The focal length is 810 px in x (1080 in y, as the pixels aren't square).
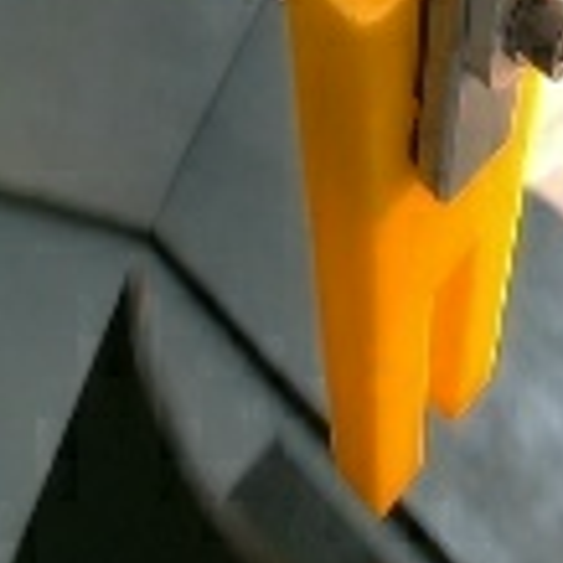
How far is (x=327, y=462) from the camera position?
0.424 m

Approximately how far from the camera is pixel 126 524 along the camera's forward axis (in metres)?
0.206

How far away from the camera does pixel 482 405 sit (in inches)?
17.07

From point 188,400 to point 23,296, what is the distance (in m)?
0.082

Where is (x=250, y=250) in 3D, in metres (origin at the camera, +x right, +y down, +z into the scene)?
(-0.018, -0.014, 0.504)

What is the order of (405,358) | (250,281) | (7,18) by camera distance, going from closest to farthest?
(405,358) < (7,18) < (250,281)

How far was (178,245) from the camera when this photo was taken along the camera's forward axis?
514 millimetres

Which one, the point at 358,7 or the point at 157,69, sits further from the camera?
the point at 157,69

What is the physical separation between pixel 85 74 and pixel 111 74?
0.84 inches

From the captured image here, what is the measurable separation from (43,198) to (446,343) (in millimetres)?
304

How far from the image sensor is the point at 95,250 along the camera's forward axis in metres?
0.465

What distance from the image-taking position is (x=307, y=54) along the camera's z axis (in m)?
0.132

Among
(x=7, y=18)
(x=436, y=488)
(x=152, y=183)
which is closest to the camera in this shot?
(x=436, y=488)

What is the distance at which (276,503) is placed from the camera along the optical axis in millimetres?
291

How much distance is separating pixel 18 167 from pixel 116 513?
0.267m

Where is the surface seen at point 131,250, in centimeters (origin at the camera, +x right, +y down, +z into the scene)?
(-9.0, -1.4, 49.9)

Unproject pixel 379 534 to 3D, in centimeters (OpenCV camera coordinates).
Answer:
(4.8, 9.2, 39.3)

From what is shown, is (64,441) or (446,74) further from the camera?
(64,441)

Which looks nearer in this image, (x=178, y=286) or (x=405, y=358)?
(x=405, y=358)

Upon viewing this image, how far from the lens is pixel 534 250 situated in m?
0.491

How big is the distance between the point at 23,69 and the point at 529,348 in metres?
0.303

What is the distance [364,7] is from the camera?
0.119m

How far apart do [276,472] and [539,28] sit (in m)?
0.205
